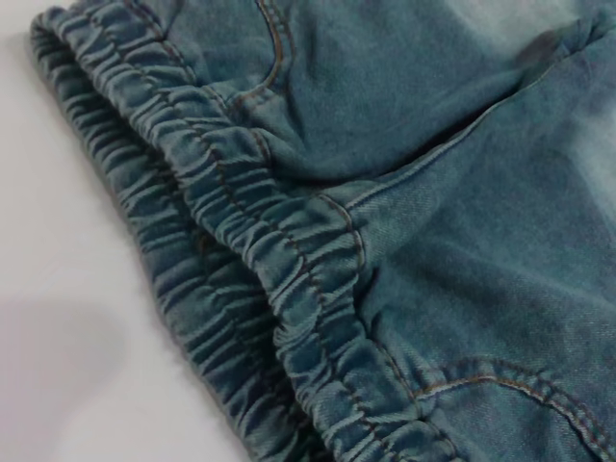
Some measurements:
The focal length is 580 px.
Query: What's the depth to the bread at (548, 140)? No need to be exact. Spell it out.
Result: No bread in this image
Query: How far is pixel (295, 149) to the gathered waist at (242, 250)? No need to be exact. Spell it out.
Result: Six centimetres
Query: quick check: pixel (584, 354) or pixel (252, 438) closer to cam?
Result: Pixel (252, 438)
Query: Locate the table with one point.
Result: (58, 290)
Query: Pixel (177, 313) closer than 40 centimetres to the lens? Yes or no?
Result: Yes
